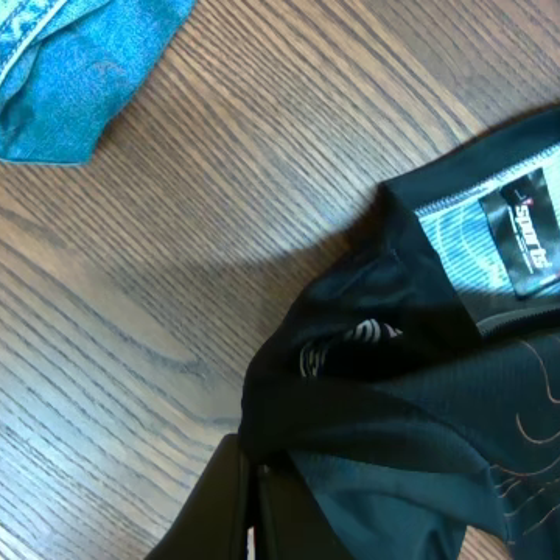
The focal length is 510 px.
Based on the image, is the black tag more than 60 millimetres across?
Options: Yes | No
Answer: No
Horizontal position check: is the black tag right or left of the light-blue garment near (x=41, y=63) in the image?
Options: left | right
Answer: right
Compared with the light-blue garment near (x=41, y=63), is the black garment near (x=525, y=411) on the right or the left in the picture?
Options: right | left
Answer: right
Direction in the image for moving the black garment near (x=525, y=411) to the black tag? Answer up or down.
Options: up | down
Answer: up
Tell me if the light-blue garment near (x=41, y=63) is up or down from the black tag in this photo.
Options: down | up
Answer: up
